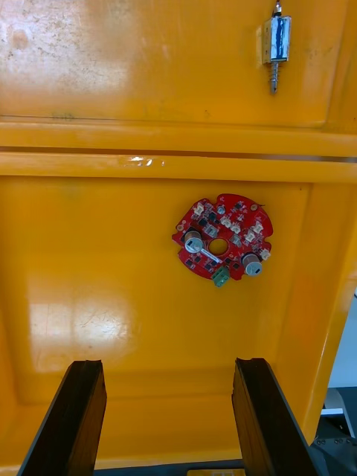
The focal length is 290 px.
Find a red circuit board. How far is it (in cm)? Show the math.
Location: (245, 213)
Opposite edges: (172, 235), (266, 237)
Size in pixels = √((266 − 172)² + (237 − 235)²) = 94 px
Actual size ≈ 8.9 cm
Depth = focal length × actual size ÷ size in pixels = 290 × 8.9 ÷ 94 = 27.5 cm
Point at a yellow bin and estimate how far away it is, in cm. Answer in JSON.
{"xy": [102, 136], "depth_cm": 19.1}
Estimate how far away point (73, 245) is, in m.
0.28
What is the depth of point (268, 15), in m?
0.23
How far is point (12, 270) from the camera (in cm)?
28.0
